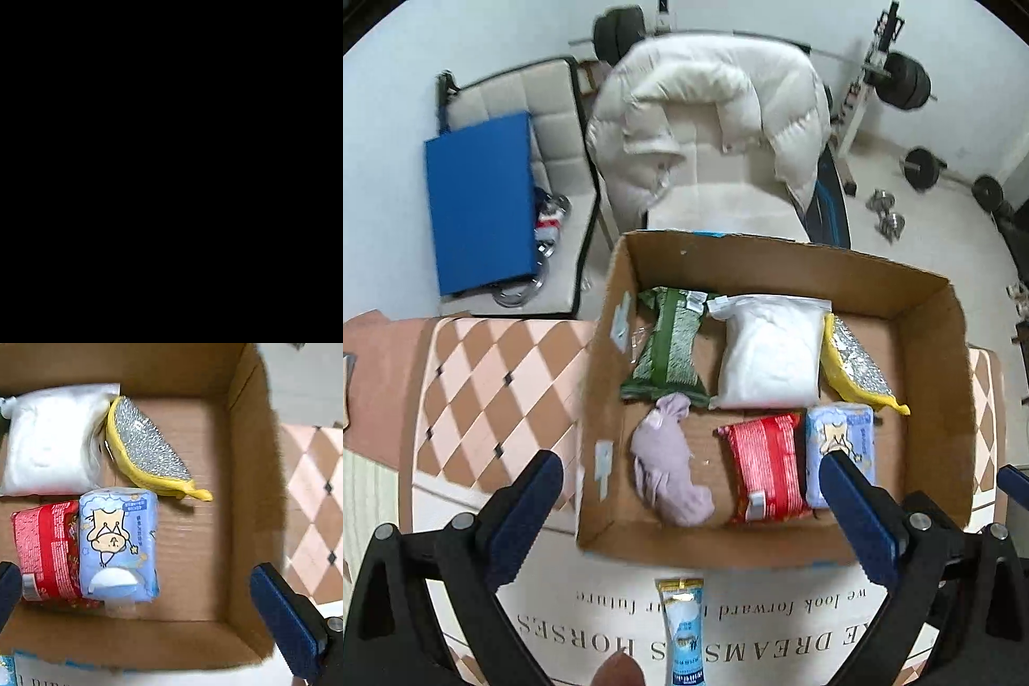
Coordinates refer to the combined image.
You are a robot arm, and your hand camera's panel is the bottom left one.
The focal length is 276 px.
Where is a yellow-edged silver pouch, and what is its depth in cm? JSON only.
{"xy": [146, 446], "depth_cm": 24.9}
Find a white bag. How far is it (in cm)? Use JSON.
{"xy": [52, 442], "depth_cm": 23.9}
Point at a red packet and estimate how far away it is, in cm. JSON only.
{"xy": [45, 544], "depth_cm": 23.9}
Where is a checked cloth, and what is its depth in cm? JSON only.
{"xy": [329, 491], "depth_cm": 26.7}
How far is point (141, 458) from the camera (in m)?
0.25
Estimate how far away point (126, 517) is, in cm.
23.5
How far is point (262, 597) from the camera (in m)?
0.09
